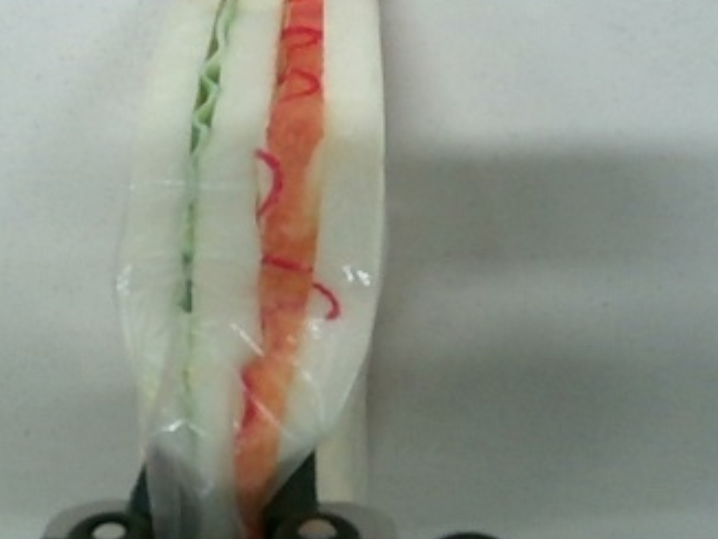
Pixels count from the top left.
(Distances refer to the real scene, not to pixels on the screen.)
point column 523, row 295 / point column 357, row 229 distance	89 mm
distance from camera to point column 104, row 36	207 mm
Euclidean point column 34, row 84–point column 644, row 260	163 mm
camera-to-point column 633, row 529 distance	246 mm
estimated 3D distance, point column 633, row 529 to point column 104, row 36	194 mm
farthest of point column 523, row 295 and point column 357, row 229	point column 523, row 295
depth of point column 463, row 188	219 mm
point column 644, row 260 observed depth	225 mm
